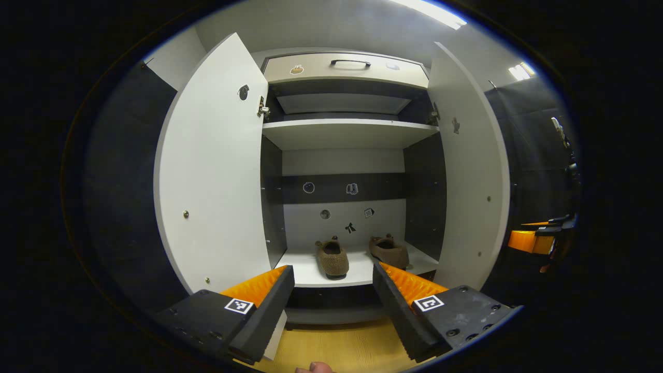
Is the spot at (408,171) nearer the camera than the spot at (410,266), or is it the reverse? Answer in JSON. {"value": "spot at (410,266)"}
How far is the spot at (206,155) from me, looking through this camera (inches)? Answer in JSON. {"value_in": 6.5}
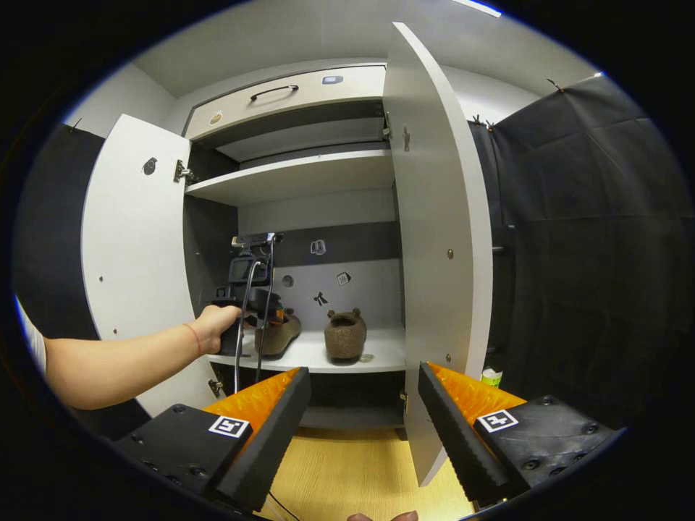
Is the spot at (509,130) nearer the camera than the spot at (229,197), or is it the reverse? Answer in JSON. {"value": "spot at (229,197)"}
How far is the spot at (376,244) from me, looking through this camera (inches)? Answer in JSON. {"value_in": 26.6}
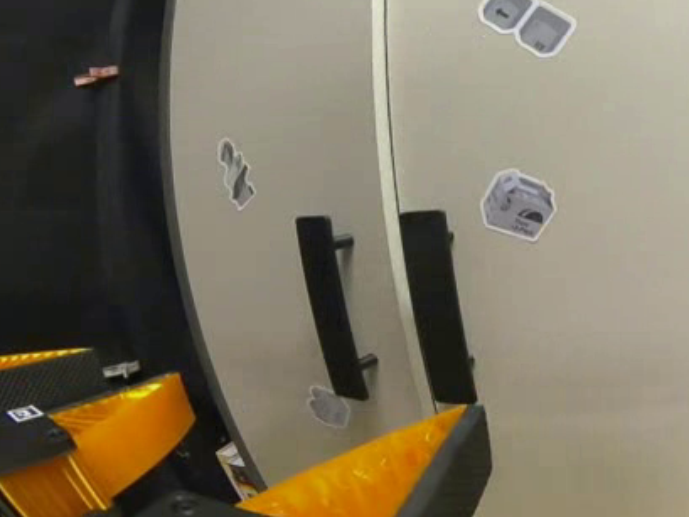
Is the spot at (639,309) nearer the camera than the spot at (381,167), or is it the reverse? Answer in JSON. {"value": "spot at (639,309)"}
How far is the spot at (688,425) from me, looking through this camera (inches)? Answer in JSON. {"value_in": 12.0}
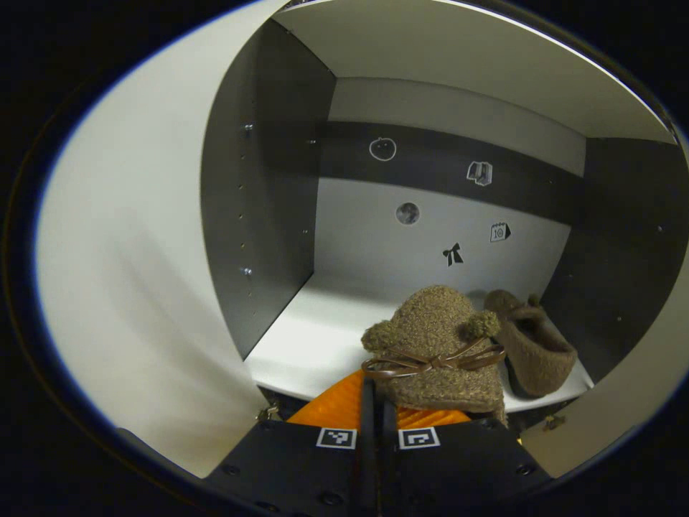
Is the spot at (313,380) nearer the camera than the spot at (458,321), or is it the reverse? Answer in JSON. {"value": "spot at (458,321)"}
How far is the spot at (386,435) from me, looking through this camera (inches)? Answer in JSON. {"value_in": 2.4}
